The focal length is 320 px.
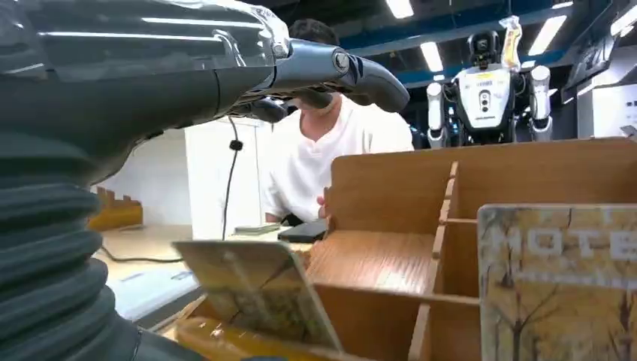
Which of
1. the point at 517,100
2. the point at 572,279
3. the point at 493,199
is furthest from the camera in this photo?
the point at 517,100

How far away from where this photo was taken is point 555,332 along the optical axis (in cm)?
11.3

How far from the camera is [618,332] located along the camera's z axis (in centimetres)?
10.6

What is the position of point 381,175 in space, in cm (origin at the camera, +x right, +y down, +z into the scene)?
(4.6, -0.5, 26.0)

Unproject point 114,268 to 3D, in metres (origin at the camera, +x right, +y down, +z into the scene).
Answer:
(-0.302, 0.124, 0.461)

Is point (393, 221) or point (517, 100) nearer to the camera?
point (393, 221)

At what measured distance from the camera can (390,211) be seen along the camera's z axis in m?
0.26

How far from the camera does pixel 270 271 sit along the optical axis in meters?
0.12

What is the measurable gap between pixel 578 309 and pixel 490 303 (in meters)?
0.03

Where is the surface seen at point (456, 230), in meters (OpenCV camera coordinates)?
(0.071, 0.026, 0.171)

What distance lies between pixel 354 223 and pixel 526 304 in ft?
0.54

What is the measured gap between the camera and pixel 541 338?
0.377ft

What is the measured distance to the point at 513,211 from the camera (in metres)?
0.12

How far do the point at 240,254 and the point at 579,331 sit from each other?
0.399ft

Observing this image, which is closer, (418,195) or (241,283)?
(241,283)

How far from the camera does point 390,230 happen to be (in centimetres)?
26.3

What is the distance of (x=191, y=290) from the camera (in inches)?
11.95

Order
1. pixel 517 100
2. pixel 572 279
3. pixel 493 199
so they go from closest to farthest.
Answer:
pixel 572 279
pixel 493 199
pixel 517 100

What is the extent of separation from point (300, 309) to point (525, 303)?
0.272 ft

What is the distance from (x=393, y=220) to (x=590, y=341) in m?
0.16

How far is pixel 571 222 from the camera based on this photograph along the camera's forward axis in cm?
11.0

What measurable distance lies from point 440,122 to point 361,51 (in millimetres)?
2169

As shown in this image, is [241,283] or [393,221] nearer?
[241,283]
